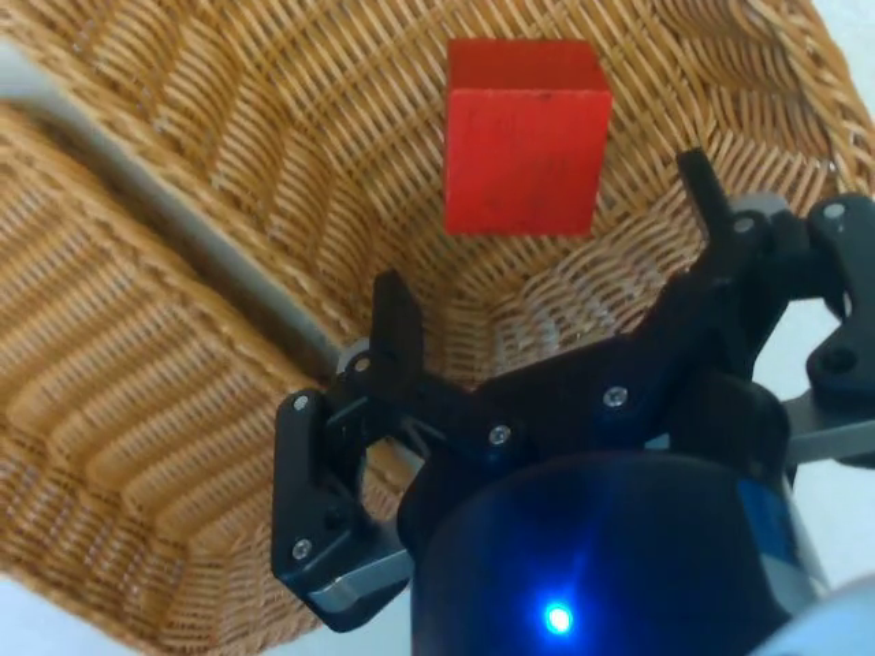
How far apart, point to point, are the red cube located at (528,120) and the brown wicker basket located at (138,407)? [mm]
254

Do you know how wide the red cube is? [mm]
50

